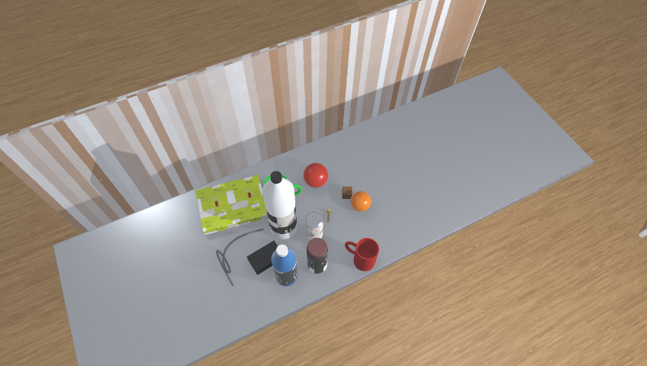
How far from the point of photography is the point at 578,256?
2.292 m

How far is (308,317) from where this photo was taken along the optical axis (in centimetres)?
211.1

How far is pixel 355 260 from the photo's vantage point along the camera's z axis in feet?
4.290

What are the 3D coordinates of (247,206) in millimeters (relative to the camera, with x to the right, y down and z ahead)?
(-246, 75, 1416)

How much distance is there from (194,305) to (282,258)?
32.8 centimetres

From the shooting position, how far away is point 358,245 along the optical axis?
130.0cm

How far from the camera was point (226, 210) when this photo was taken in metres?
1.406

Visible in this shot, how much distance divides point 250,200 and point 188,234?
22.2 centimetres

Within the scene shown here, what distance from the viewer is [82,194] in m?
1.545

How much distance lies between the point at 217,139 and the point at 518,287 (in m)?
1.641

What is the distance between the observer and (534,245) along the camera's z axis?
2.321 m

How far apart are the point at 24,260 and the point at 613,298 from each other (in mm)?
2986

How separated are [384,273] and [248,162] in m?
0.916

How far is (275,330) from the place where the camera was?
2.078 metres

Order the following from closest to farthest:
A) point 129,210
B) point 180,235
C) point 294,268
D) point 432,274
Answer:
1. point 294,268
2. point 180,235
3. point 129,210
4. point 432,274

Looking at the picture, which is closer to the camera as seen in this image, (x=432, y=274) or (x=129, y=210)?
(x=129, y=210)

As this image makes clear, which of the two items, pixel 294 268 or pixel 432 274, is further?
pixel 432 274

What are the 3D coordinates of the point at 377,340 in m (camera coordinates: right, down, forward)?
(0.254, 0.743, 2.061)

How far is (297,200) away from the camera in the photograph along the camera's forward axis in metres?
1.457

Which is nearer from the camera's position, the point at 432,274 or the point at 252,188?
the point at 252,188

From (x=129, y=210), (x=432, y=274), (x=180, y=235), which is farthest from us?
(x=432, y=274)

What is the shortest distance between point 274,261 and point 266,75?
667mm

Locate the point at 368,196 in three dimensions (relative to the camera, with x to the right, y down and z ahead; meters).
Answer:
(0.144, 0.043, 1.407)
